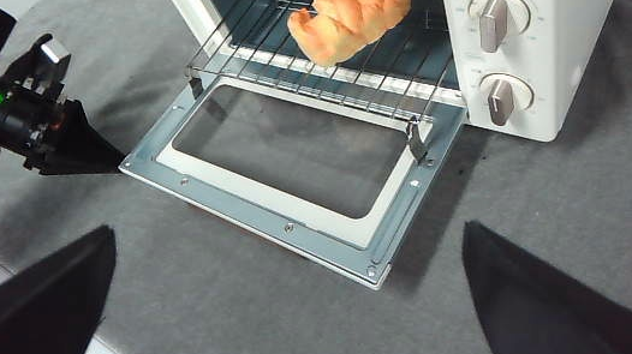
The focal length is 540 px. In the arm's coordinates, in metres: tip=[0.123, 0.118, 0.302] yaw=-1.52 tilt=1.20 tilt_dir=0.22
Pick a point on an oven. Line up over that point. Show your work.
Oven: pixel (317, 157)
Going straight down, the gripper lands: below the picture
Gap right in the picture ≈ -0.081 m
Gap up in the picture ≈ 0.264 m
Picture right, in the arm's axes = (cos(yaw), sin(yaw)) = (cos(-1.52), sin(-1.52)) = (0.051, -0.999)
Picture up, in the arm's axes = (-sin(yaw), cos(yaw)) = (0.999, 0.051)
Move = gap right · picture right + gap up · picture up = -0.081 · (0.051, -0.999) + 0.264 · (0.999, 0.051) = (0.260, 0.094) m
Goal = tip + move = (0.123, 0.118) + (0.260, 0.094) = (0.383, 0.212) m
Length of the move = √(0.260² + 0.094²) = 0.276 m
Lined up before moving (within 0.02 m)? 0.276 ≥ 0.02, so no
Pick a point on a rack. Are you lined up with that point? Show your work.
Rack: pixel (400, 73)
Going straight down, the gripper lands: below the picture
Gap right in the picture ≈ 0.012 m
Gap up in the picture ≈ 0.318 m
Picture right, in the arm's axes = (cos(yaw), sin(yaw)) = (cos(-1.52), sin(-1.52)) = (0.051, -0.999)
Picture up, in the arm's axes = (-sin(yaw), cos(yaw)) = (0.999, 0.051)
Move = gap right · picture right + gap up · picture up = 0.012 · (0.051, -0.999) + 0.318 · (0.999, 0.051) = (0.318, 0.004) m
Goal = tip + move = (0.123, 0.118) + (0.318, 0.004) = (0.441, 0.122) m
Length of the move = √(0.318² + 0.004²) = 0.318 m
Lined up (within 0.02 m)? 0.318 ≥ 0.02, so no
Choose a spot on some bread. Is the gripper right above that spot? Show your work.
Bread: pixel (368, 5)
Going straight down, the gripper lands: below the picture
Gap right in the picture ≈ 0.006 m
Gap up in the picture ≈ 0.307 m
Picture right, in the arm's axes = (cos(yaw), sin(yaw)) = (cos(-1.52), sin(-1.52)) = (0.051, -0.999)
Picture up, in the arm's axes = (-sin(yaw), cos(yaw)) = (0.999, 0.051)
Move = gap right · picture right + gap up · picture up = 0.006 · (0.051, -0.999) + 0.307 · (0.999, 0.051) = (0.307, 0.010) m
Goal = tip + move = (0.123, 0.118) + (0.307, 0.010) = (0.430, 0.128) m
Length of the move = √(0.307² + 0.010²) = 0.307 m
Lined up (within 0.02 m)? 0.307 ≥ 0.02, so no
